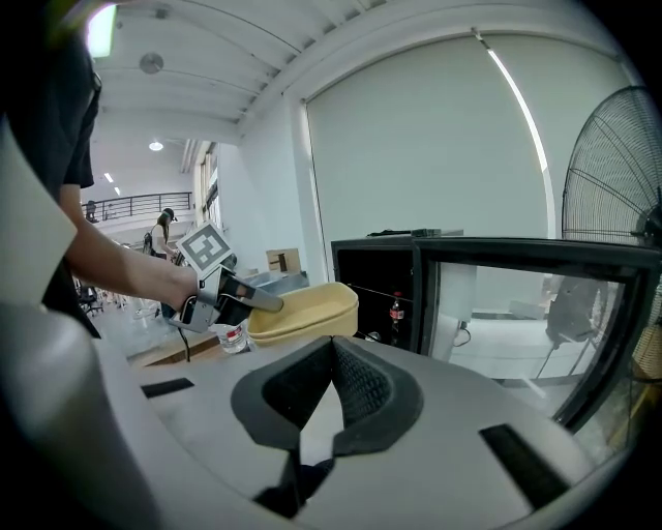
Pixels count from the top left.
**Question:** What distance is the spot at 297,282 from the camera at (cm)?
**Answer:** 130.1 cm, roughly.

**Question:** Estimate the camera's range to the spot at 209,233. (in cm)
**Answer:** Around 19.5 cm.

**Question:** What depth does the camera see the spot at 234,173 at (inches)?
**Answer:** The camera is 85.3 in from the spot at 234,173.

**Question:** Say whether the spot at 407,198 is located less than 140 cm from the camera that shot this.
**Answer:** yes

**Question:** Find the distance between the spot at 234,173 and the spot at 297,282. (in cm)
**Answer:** Best guess: 228.6 cm.

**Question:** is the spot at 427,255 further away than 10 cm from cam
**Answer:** yes

